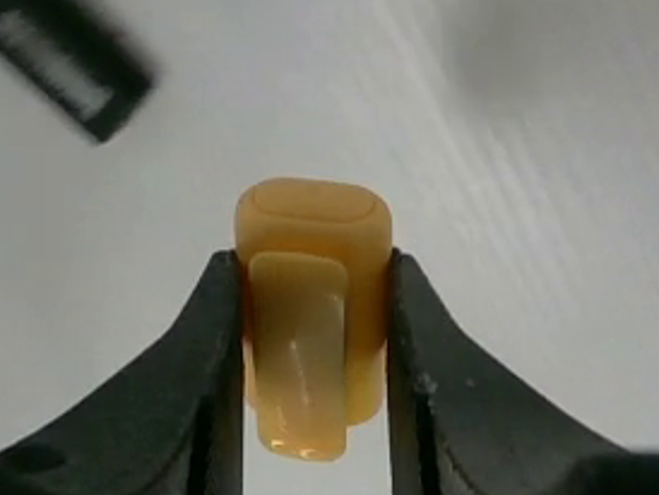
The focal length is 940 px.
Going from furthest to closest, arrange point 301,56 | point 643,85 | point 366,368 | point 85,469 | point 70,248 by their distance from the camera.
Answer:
point 70,248 → point 301,56 → point 643,85 → point 366,368 → point 85,469

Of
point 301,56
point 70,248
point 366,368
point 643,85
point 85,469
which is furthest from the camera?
point 70,248

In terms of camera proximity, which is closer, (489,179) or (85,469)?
(85,469)

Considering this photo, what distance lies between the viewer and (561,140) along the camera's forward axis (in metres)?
0.208

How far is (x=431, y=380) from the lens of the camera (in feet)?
0.319

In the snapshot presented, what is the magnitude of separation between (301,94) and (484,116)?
0.044 meters

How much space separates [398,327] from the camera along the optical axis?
0.405 ft

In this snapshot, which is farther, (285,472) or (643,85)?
(285,472)

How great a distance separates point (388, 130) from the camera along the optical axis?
8.67 inches

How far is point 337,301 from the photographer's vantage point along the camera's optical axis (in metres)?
0.135

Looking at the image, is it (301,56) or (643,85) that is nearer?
(643,85)

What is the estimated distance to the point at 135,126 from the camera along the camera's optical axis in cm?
24.1

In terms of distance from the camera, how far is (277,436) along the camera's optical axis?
15.2cm

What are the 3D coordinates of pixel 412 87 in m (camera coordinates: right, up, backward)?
(0.019, 0.037, -0.214)

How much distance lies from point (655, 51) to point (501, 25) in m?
0.033

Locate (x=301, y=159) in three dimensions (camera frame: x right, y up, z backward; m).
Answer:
(-0.007, 0.022, -0.231)

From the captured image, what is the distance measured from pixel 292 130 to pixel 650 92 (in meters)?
0.083

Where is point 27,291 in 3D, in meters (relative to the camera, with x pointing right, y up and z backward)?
(-0.088, -0.013, -0.277)

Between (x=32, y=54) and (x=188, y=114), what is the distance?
1.60 inches

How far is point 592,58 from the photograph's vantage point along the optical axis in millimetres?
198

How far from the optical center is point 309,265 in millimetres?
132

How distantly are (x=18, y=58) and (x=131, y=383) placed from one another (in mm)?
154
